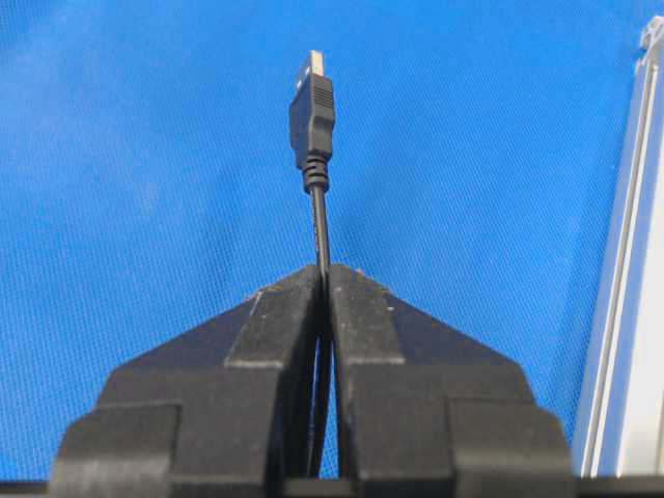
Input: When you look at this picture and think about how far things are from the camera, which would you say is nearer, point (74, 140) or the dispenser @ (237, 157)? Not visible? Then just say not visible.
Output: not visible
